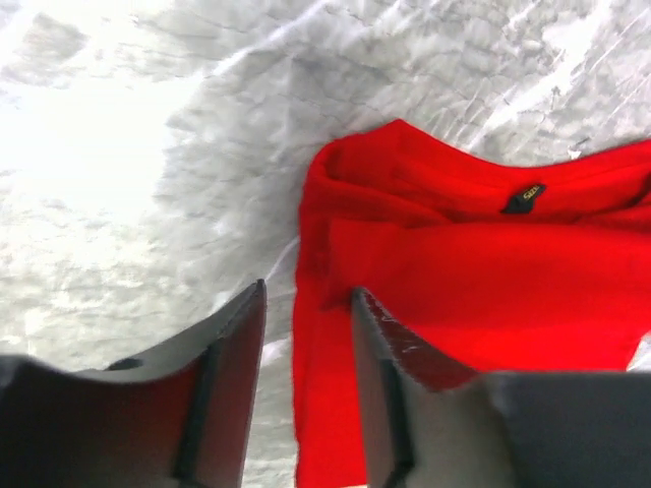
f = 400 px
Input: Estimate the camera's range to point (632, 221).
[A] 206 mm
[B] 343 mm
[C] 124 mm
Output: A
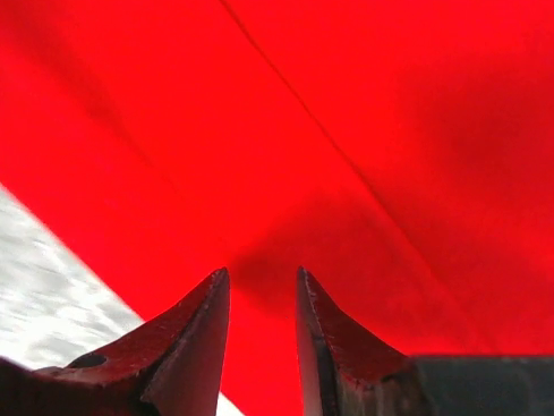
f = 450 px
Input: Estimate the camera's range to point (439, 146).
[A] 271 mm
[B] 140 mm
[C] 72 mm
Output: B
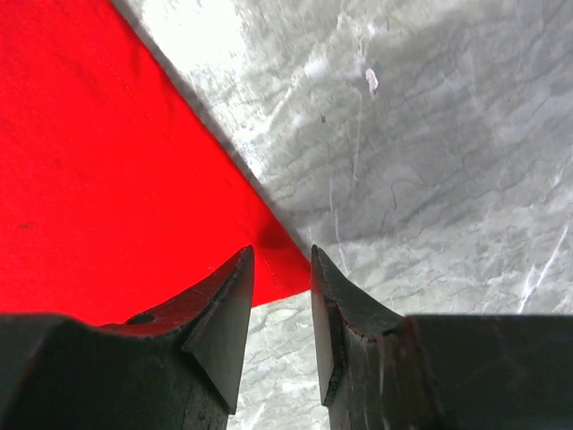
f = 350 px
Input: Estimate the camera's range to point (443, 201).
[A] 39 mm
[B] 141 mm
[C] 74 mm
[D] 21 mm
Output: B
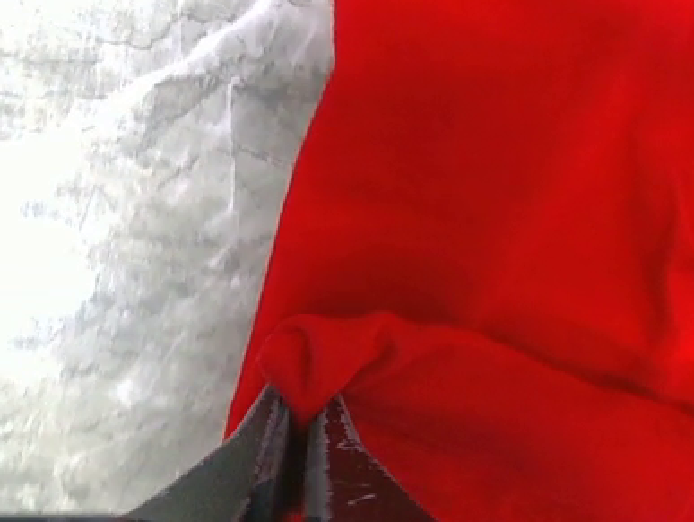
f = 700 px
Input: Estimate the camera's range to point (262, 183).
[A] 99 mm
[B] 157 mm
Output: B
